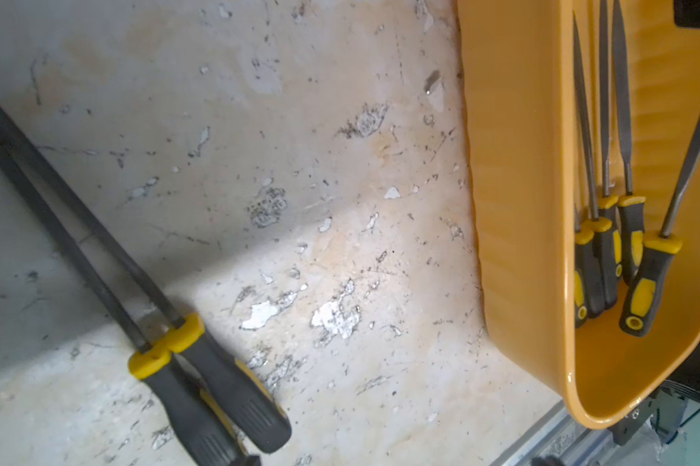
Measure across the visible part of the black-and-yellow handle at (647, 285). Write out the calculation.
True span ~ 5.7 cm
Edge pixels: (629, 333), (665, 238)
Span in the image = sqrt((665 - 629)**2 + (333 - 238)**2) = 102 px
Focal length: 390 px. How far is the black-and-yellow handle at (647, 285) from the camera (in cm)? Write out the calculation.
Depth = focal length * true span / span in the image = 390 * 5.7 / 102 = 21.8 cm
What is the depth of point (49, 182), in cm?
11.5
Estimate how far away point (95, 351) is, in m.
0.13
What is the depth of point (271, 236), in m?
0.15
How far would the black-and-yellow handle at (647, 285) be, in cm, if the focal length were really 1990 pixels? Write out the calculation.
Depth = focal length * true span / span in the image = 1990 * 5.7 / 102 = 111.2 cm
